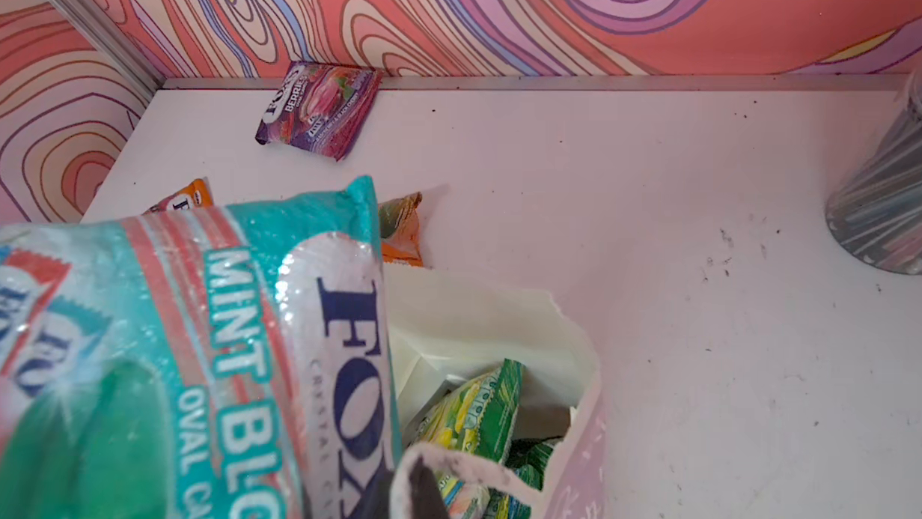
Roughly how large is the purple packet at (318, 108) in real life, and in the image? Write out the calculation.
True size ≈ 12.2 cm
Opposite edges: (309, 152), (328, 63)
Apparent size = sqrt((328 - 309)^2 + (152 - 63)^2) = 91 px
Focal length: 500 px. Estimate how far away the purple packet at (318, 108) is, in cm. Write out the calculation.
Depth = focal length * true size / apparent size = 500 * 12.2 / 91 = 67.0 cm
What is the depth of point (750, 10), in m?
0.466
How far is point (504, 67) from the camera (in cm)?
61.7
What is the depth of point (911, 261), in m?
0.364
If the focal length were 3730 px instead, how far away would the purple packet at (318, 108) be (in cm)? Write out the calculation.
Depth = focal length * true size / apparent size = 3730 * 12.2 / 91 = 500.1 cm
